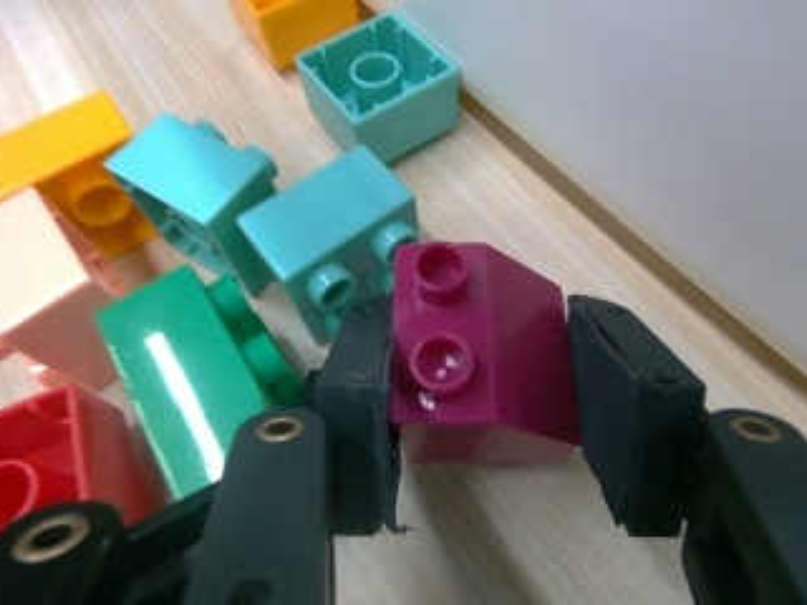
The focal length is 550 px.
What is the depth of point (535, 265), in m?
0.137
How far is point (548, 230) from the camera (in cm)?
14.2
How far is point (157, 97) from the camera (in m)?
0.174
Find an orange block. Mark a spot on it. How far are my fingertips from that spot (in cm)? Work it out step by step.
Where the fingertips would meet: at (478, 333), depth ≈ 11.2 cm
Orange block: at (49, 157), depth ≈ 12.1 cm
Ahead = object depth - fingertip depth = 12.1 - 11.2 = 0.9 cm
Right of the fingertips ≈ -9.5 cm
Down from the fingertips ≈ -3.9 cm
Total distance = sqrt(ahead^2 + right^2 + down^2) = sqrt(0.9^2 + (-9.5)^2 + (-3.9)^2) = 10.3 cm
